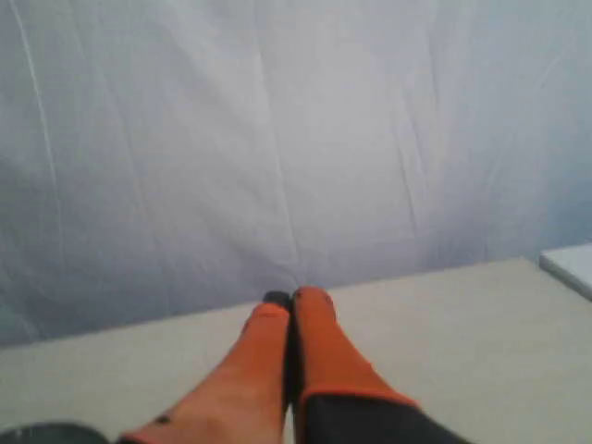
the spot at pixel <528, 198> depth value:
790 mm
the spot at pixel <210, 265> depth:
816 mm
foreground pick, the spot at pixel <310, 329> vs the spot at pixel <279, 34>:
the spot at pixel <310, 329>
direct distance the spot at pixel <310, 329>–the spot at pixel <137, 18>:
726 mm
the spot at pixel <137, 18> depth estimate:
704 mm
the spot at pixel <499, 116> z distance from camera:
755 mm
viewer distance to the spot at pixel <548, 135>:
764 mm
